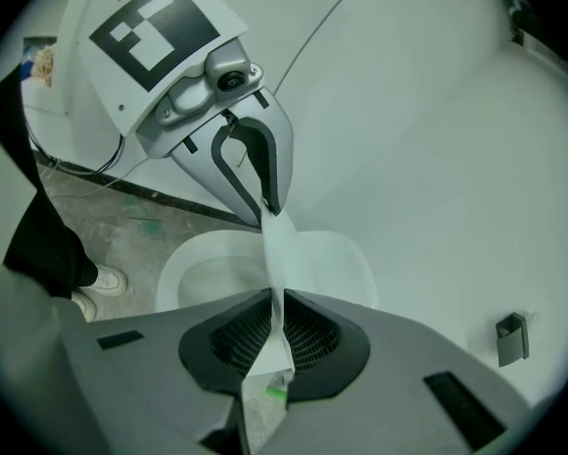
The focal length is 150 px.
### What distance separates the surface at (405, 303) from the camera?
~51.8 centimetres

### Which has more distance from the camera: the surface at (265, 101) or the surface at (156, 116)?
the surface at (265, 101)

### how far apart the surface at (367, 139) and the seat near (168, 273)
~94.0 centimetres

